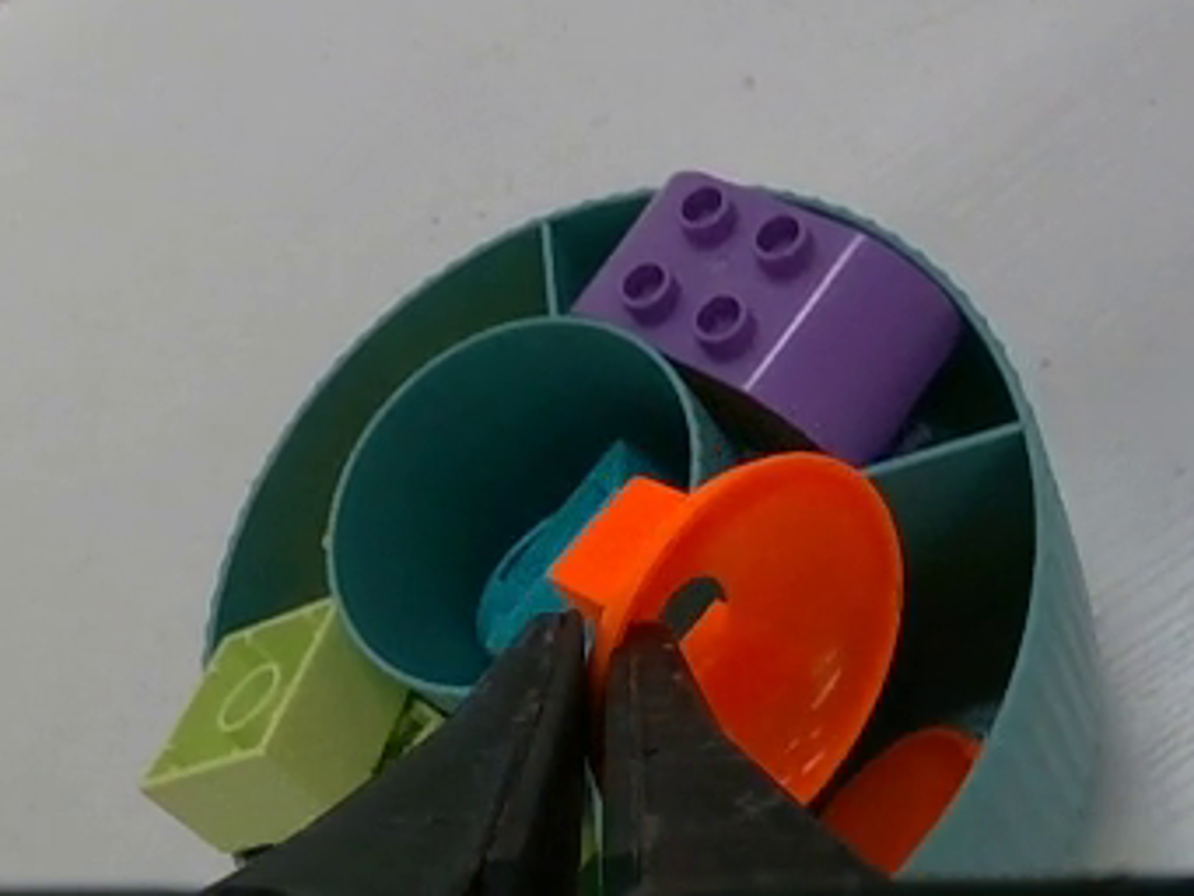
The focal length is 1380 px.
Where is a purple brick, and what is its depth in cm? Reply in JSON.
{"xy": [758, 288], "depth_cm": 21.1}
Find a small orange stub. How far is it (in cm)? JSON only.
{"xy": [789, 540], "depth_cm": 15.5}
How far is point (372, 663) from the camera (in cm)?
21.7
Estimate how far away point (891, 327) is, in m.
0.206
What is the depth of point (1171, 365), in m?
0.296
